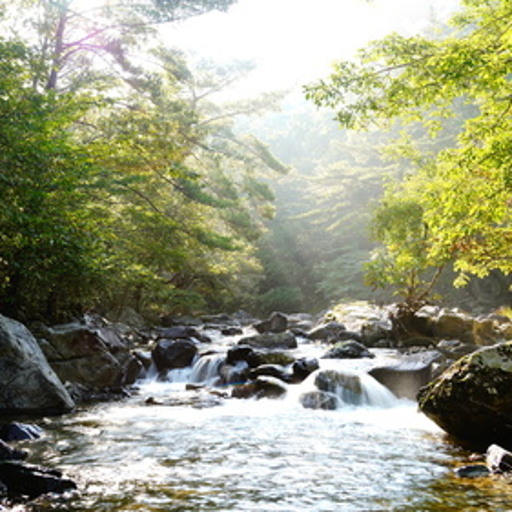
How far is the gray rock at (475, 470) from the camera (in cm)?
535.2
